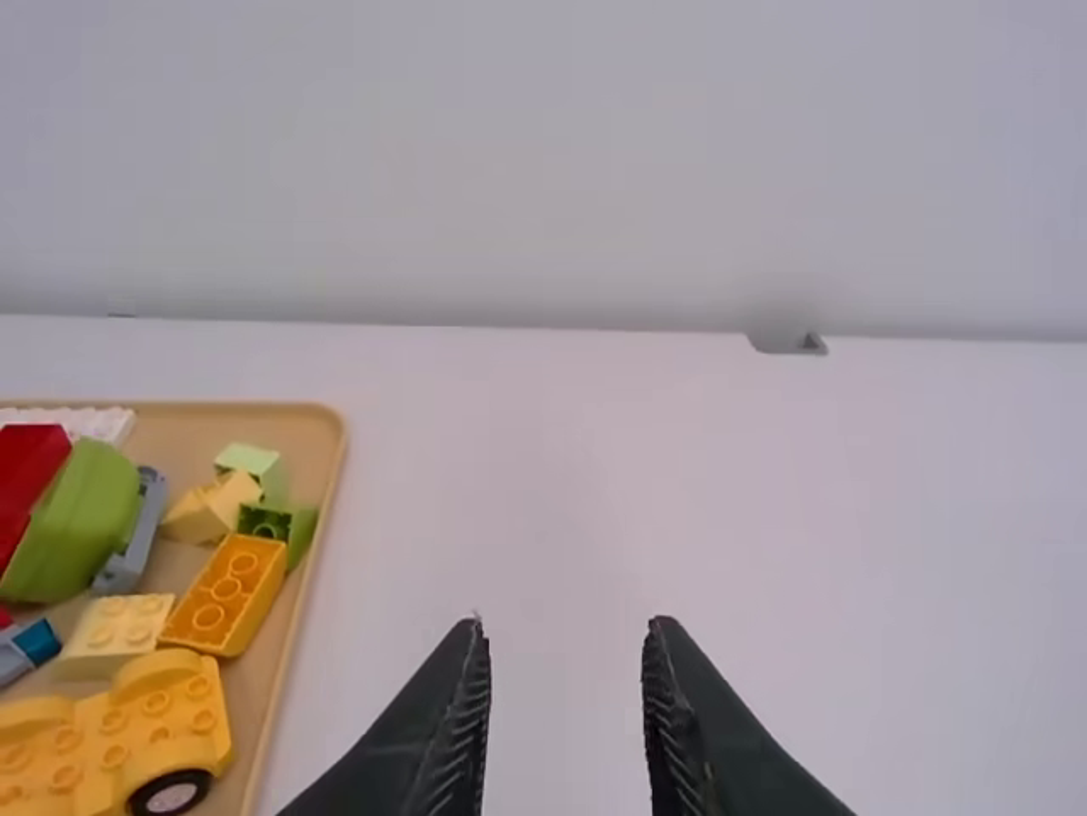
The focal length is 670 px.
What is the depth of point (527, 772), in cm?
28.7
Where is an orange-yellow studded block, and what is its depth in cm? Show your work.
Pixel: (228, 597)
Edge pixels: (199, 649), (261, 538)
Size in pixels = √((261 − 199)² + (649 − 538)²) = 127 px
Physical size ≈ 6.2 cm
Depth = focal length × physical size ÷ size in pixels = 670 × 6.2 ÷ 127 = 32.7 cm
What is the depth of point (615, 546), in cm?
38.8
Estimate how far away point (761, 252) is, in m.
0.572
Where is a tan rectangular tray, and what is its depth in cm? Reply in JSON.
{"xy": [323, 446], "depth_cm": 43.6}
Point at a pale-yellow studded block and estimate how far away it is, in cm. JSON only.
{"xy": [116, 626], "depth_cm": 30.3}
